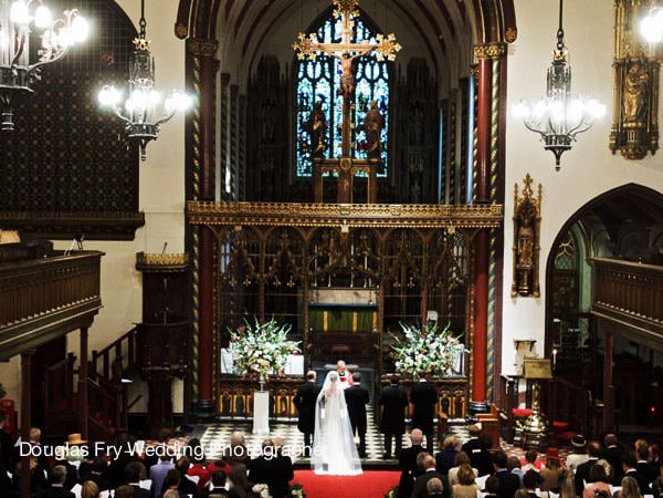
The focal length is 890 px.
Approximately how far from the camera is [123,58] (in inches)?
746

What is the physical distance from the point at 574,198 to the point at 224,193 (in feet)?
31.8

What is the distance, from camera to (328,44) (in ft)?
59.6

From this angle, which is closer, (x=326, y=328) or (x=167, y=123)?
(x=167, y=123)

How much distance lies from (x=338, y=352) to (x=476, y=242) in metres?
4.98

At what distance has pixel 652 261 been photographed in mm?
14189

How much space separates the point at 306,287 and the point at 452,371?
12.0ft

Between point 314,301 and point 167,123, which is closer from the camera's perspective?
point 167,123

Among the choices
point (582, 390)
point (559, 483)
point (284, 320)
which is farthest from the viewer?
point (284, 320)

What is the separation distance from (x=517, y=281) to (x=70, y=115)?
397 inches

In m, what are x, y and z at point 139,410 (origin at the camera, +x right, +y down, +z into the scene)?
(-4.01, 3.36, 18.67)

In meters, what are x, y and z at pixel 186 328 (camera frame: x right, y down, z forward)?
(-2.93, 1.60, 18.01)

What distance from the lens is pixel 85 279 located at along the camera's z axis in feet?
51.4

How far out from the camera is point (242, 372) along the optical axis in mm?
18277

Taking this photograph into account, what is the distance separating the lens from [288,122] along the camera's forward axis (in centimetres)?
3099

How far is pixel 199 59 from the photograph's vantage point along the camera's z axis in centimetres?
1882

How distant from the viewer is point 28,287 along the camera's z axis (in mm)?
12638

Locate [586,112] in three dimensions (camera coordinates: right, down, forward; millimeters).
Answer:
(4979, -2668, 17324)

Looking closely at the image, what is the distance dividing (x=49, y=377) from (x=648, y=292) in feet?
34.3

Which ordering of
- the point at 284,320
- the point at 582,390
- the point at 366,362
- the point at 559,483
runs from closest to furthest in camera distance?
the point at 559,483
the point at 582,390
the point at 366,362
the point at 284,320

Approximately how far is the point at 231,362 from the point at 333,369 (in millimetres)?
2217

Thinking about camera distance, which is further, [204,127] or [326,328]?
[326,328]

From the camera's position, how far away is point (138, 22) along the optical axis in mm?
18713
